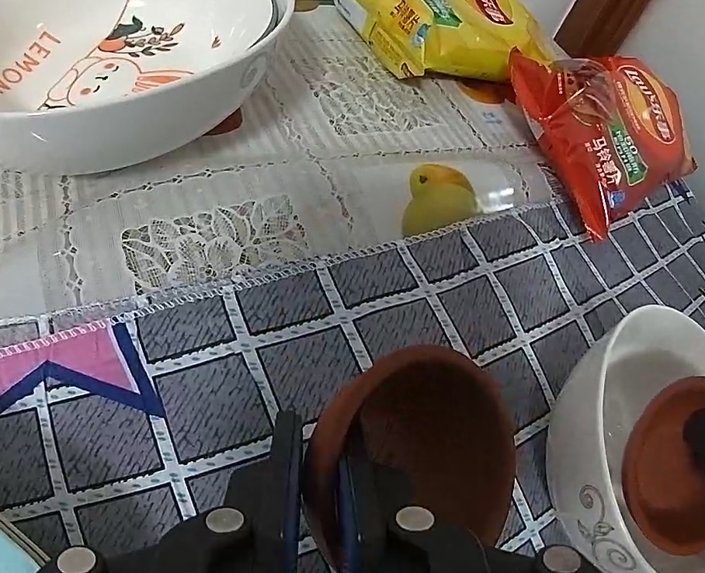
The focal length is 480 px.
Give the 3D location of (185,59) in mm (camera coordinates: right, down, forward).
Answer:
(-93, -132, 242)

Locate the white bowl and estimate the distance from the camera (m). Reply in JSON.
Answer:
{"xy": [587, 450], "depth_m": 0.144}

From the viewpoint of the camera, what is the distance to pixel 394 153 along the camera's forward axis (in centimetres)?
26.2

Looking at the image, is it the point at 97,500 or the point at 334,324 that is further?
the point at 334,324

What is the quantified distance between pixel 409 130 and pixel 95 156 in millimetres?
183

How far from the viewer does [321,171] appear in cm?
23.1

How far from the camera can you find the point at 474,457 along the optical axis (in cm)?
13.8

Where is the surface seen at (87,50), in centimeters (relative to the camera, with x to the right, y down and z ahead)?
(-15.6, -14.6, 23.1)

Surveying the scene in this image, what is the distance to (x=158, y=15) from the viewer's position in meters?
0.249

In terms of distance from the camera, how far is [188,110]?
0.556 ft

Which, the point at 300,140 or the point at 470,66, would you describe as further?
the point at 470,66

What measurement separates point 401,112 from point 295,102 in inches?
2.63

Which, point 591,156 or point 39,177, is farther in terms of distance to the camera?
point 591,156

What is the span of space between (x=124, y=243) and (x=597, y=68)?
0.306 metres

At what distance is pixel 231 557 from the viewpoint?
0.068 metres

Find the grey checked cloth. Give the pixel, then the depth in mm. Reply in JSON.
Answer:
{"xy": [245, 357], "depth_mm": 178}

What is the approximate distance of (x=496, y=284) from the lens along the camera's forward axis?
0.231 meters

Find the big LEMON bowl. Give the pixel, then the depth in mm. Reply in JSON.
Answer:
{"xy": [98, 46], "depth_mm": 234}

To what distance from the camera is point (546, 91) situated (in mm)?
266

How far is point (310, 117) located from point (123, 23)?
0.140 meters
